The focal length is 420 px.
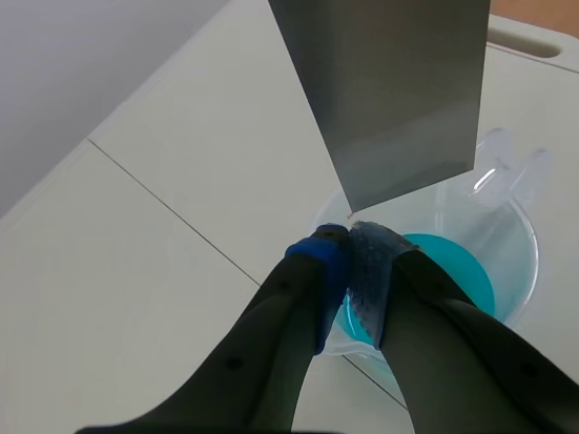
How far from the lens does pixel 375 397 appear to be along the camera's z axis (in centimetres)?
21.8

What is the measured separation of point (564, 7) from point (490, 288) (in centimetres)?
28.2

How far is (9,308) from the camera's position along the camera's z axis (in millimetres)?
338

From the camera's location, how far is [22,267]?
35.6 cm

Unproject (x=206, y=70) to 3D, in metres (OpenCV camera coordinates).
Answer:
(-0.079, -0.141, 0.405)

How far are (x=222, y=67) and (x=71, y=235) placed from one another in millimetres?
203

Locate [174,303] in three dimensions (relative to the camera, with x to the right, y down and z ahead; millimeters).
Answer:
(-79, 60, 290)

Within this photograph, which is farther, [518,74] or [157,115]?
[157,115]

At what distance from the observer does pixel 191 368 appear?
26.2 cm

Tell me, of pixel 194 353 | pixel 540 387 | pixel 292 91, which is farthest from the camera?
pixel 292 91

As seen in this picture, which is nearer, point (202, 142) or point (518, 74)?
point (518, 74)

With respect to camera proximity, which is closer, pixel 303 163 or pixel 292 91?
pixel 303 163

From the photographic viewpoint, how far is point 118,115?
0.418 meters

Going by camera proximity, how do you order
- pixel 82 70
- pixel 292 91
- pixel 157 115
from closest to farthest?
pixel 292 91, pixel 157 115, pixel 82 70

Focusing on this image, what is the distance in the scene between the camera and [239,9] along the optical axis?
1.443ft

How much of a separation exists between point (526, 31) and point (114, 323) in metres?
0.376

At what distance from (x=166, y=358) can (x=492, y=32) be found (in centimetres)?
34.1

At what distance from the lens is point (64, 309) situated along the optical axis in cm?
31.9

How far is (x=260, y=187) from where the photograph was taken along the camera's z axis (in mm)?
314

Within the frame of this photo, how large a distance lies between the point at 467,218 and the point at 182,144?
0.252 m

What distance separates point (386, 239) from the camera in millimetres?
114

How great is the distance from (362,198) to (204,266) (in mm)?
179

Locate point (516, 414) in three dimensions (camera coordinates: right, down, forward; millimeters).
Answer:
(33, 29, 58)
